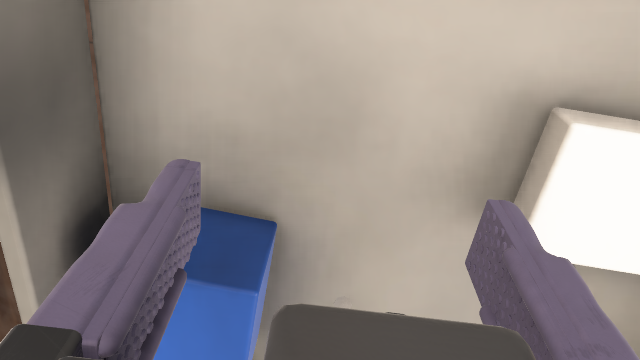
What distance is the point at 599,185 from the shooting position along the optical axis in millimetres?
174

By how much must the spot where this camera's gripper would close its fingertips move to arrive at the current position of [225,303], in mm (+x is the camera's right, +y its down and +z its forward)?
(-43, 35, 17)

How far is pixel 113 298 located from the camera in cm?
9.3

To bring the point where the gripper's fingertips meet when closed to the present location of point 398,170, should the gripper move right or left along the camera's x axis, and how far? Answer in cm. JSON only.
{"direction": "right", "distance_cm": 2.7}

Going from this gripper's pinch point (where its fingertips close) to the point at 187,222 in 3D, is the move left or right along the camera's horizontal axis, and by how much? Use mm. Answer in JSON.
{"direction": "left", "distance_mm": 47}

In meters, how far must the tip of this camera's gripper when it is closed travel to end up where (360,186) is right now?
0.05

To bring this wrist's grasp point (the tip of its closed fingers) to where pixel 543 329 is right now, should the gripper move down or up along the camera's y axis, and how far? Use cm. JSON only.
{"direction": "down", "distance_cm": 2.2}

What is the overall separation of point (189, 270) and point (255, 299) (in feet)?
0.09

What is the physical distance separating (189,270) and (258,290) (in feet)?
0.09

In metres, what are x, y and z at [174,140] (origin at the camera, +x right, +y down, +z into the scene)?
(-0.063, -0.017, 0.199)

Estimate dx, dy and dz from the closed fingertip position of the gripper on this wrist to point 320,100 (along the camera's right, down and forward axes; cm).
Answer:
(-0.7, -4.4, 2.9)

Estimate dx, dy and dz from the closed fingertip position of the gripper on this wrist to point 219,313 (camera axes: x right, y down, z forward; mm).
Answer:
(-46, 40, 20)

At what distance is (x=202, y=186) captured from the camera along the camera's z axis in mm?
209

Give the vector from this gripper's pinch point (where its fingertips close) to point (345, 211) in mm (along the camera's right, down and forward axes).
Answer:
(5, 3, 53)

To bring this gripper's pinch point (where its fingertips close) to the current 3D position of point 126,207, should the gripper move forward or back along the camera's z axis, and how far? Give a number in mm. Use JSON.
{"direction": "back", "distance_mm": 37}

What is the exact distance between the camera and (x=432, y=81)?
18.0cm

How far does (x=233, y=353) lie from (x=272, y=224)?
57 mm

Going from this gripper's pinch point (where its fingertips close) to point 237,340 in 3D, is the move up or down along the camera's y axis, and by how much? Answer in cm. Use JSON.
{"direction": "down", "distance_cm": 5.2}

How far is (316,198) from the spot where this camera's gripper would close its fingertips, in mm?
51

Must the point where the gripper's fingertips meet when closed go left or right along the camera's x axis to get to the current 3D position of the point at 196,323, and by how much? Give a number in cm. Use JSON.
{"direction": "left", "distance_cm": 5.5}
